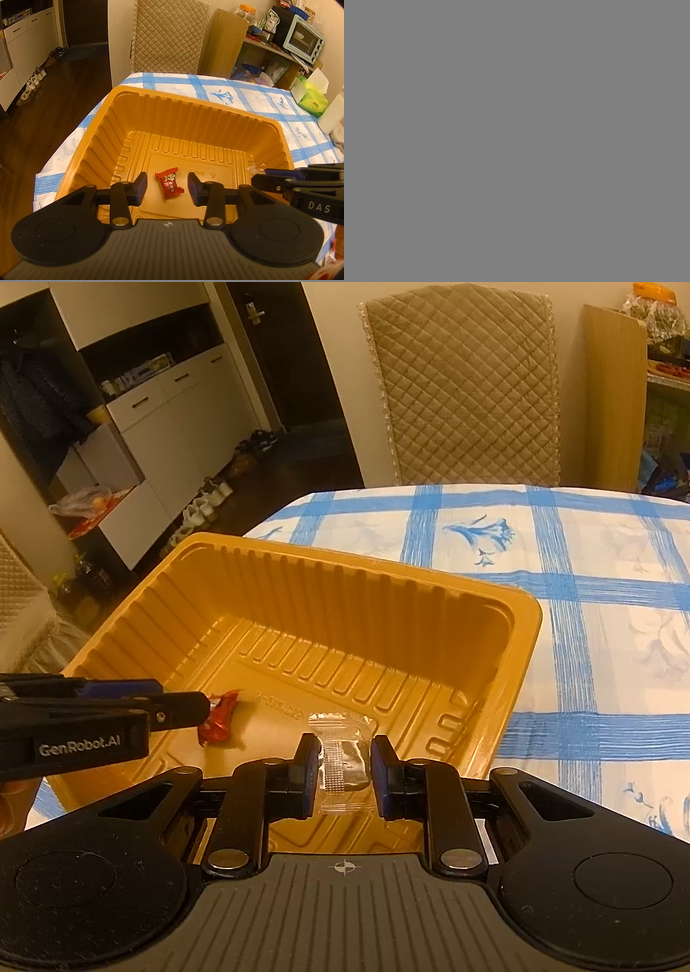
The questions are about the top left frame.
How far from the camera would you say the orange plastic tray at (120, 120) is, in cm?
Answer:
22 cm
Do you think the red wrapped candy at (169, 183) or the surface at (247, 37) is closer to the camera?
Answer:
the red wrapped candy at (169, 183)
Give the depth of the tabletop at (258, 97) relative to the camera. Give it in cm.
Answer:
38 cm
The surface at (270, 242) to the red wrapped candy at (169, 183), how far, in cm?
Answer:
15 cm
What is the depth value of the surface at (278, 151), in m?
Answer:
0.20 m
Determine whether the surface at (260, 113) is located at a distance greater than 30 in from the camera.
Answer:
no
